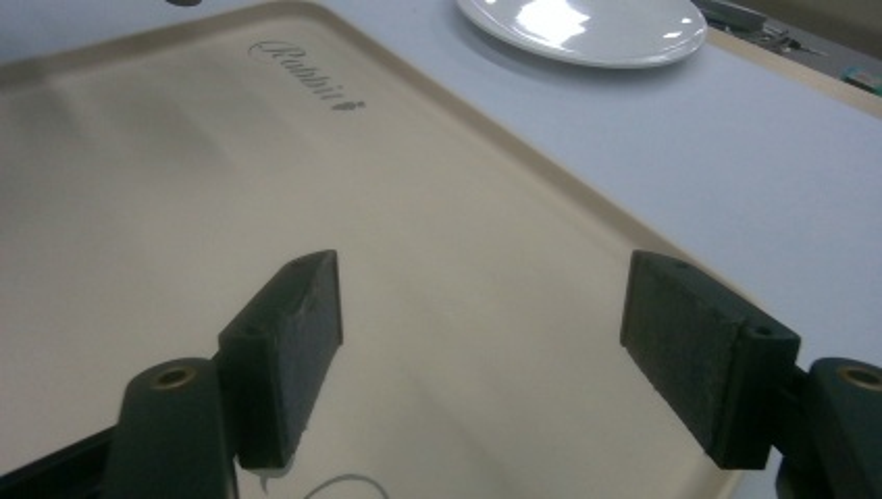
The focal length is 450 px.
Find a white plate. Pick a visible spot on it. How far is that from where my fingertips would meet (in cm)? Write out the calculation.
Where the fingertips would meet: pixel (476, 275), depth ≈ 11.2 cm
White plate: pixel (587, 25), depth ≈ 36.2 cm
Ahead = object depth − fingertip depth = 36.2 − 11.2 = 25.0 cm
Right of the fingertips ≈ 11.0 cm
Down from the fingertips ≈ -18.6 cm
Distance = √(ahead² + right² + down²) = √(25.0² + 11.0² + (-18.6)²) = 33.0 cm
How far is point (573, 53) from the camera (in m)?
0.32
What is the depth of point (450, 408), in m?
0.16
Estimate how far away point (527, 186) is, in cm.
23.8
